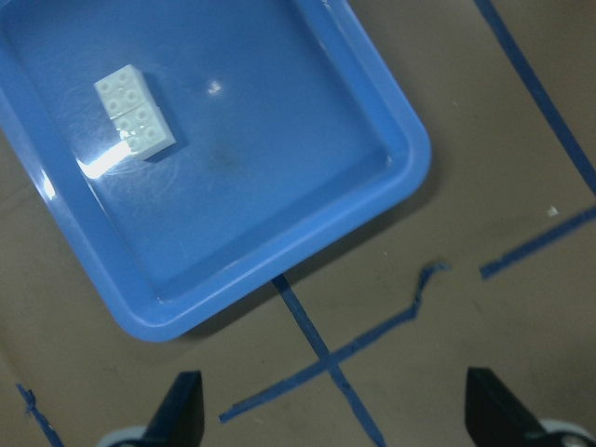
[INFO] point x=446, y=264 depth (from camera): 32.8 centimeters
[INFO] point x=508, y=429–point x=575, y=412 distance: 26.9 centimeters
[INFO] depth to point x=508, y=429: 11.5 centimeters
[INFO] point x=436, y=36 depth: 32.7 centimeters
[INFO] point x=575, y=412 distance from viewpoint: 32.1 centimeters
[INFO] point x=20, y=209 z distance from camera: 36.4 centimeters
